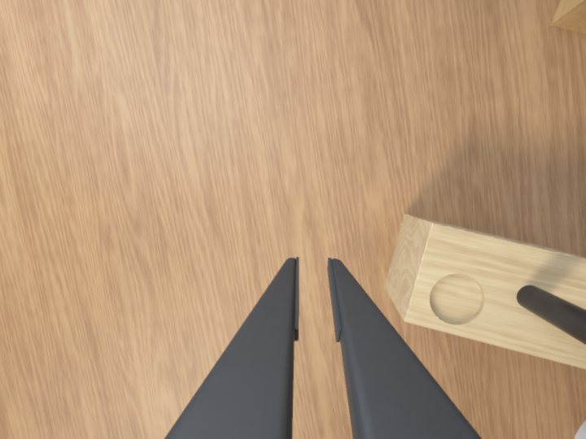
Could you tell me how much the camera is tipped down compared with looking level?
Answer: about 82 degrees
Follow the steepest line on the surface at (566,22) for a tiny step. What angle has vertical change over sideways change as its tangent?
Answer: about 90 degrees
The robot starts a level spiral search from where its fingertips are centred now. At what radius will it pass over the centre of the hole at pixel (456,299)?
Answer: about 9 centimetres
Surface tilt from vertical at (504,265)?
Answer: about 90 degrees
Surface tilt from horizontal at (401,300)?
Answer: about 90 degrees
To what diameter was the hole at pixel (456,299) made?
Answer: about 3 centimetres
